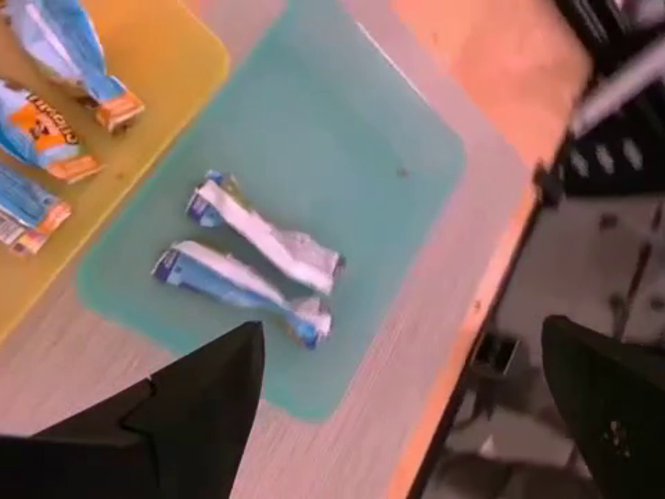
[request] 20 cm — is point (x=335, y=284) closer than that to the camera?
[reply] Nope.
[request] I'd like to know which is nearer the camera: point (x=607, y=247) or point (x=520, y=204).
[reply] Point (x=520, y=204).
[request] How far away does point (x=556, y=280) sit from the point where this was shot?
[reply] Roughly 181.4 cm.
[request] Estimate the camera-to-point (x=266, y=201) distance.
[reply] Roughly 36.0 cm.
